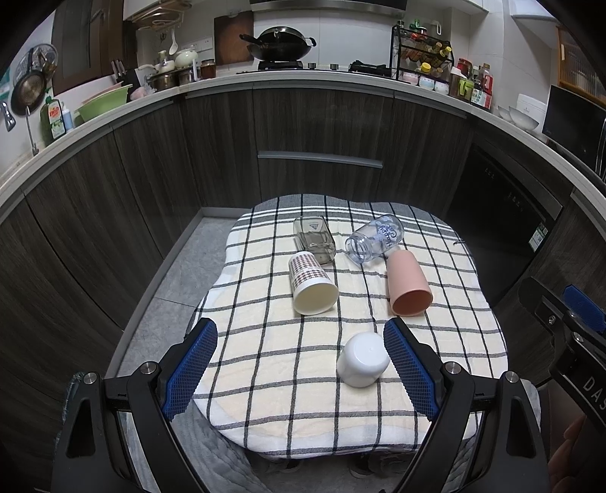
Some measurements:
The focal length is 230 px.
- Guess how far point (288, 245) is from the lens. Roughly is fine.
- The distance between the lens and point (288, 245) is 20 inches.
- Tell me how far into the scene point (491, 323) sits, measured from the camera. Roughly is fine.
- The estimated depth of point (491, 323) from the camera is 14 inches.
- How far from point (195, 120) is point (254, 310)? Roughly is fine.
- The direct distance between point (254, 310) and point (195, 120) works out to 40 inches.
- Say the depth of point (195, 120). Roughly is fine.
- Point (195, 120) appears at a camera distance of 36 inches.
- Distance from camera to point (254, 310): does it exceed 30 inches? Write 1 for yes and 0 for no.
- 0
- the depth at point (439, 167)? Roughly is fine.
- Point (439, 167) lies at roughly 36 inches from the camera.
